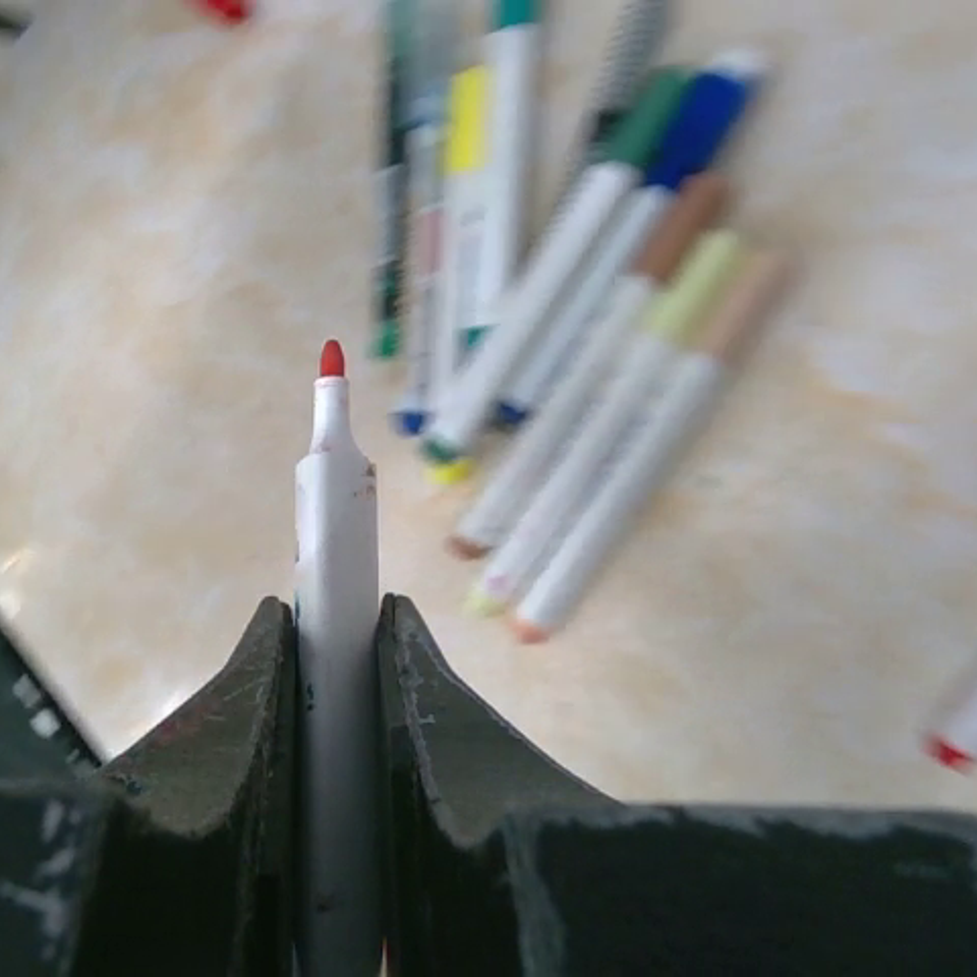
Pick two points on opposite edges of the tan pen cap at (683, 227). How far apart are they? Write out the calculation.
Physical size: about 3.1 cm
Edge pixels: (649, 279), (719, 174)
Size in pixels = sqrt((719 - 649)^2 + (279 - 174)^2) = 126 px
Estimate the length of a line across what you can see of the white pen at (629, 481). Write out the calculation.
Physical size: about 12.1 cm
Edge pixels: (524, 639), (780, 256)
Size in pixels = sqrt((780 - 524)^2 + (639 - 256)^2) = 461 px
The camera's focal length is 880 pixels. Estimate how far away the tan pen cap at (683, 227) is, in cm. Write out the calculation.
Distance = focal length * physical size / size in pixels = 880 * 3.1 / 126 = 21.7 cm
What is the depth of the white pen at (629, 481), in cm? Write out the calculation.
Distance = focal length * physical size / size in pixels = 880 * 12.1 / 461 = 23.1 cm
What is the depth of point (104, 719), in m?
0.342
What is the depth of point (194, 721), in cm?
9.1
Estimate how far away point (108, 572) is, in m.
0.342
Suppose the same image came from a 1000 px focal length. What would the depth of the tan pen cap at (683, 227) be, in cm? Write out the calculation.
Distance = focal length * physical size / size in pixels = 1000 * 3.1 / 126 = 24.6 cm
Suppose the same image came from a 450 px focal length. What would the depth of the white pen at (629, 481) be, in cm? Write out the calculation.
Distance = focal length * physical size / size in pixels = 450 * 12.1 / 461 = 11.8 cm
